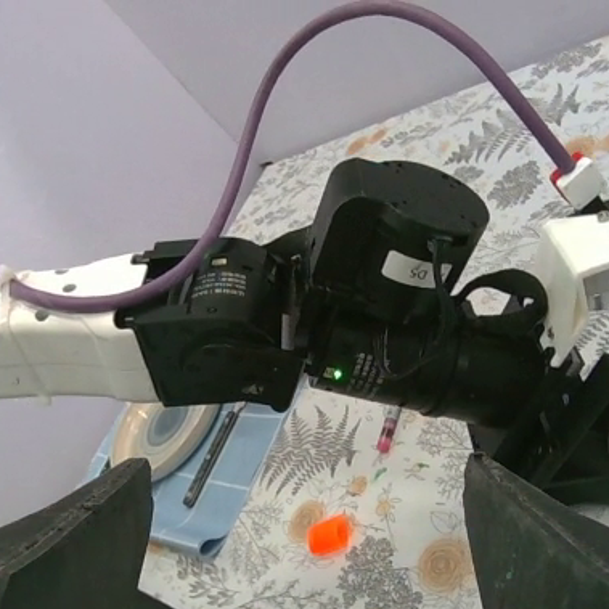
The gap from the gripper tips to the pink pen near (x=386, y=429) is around 0.402 m.
